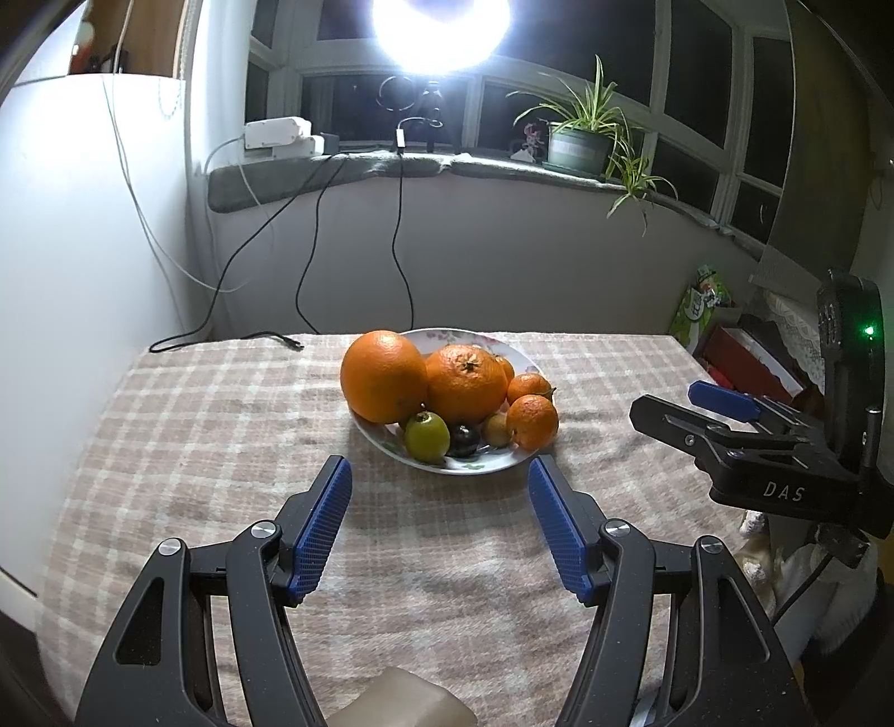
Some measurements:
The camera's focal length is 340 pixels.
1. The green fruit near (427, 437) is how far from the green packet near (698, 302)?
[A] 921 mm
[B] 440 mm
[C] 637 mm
A
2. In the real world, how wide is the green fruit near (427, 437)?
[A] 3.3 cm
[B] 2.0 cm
A
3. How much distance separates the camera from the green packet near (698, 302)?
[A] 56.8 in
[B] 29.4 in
B
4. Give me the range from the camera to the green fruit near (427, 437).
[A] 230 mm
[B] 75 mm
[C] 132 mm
A
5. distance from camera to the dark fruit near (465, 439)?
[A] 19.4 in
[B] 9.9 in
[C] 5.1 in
B
